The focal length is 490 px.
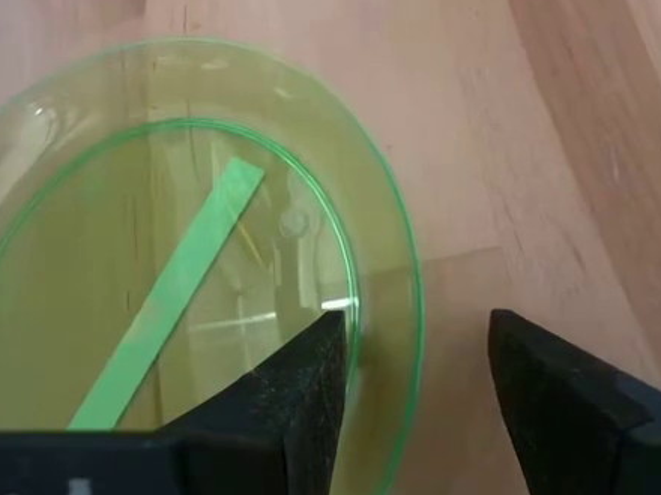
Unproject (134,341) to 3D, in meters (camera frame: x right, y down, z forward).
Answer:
(-0.053, 0.025, 0.138)

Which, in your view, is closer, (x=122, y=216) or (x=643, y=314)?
(x=643, y=314)

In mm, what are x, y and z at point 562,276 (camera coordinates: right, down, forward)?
(53, 7, 108)

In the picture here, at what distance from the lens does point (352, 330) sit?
4.72 inches

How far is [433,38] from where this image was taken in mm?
132

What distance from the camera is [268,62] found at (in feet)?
0.482

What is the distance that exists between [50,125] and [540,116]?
151mm

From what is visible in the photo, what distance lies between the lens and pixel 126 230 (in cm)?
14.7

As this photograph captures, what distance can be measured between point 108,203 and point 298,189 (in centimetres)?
6.0

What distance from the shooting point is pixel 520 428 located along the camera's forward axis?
8.7 cm

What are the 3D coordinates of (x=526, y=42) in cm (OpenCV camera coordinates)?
(5.2, -5.4, 12.4)

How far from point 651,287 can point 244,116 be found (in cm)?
11.5

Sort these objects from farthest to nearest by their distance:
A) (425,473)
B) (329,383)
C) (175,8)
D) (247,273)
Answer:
1. (175,8)
2. (247,273)
3. (425,473)
4. (329,383)

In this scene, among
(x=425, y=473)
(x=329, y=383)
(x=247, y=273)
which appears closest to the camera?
(x=329, y=383)

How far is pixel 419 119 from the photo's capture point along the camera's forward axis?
0.128 metres

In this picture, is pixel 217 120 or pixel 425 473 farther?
pixel 217 120

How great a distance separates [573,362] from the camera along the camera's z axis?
2.95 inches

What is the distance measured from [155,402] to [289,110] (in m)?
0.087

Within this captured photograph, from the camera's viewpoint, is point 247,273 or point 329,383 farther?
point 247,273

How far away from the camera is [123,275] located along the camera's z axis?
5.67 inches

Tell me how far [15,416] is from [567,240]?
154 millimetres

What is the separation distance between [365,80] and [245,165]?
0.135ft

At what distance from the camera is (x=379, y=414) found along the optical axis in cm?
11.3
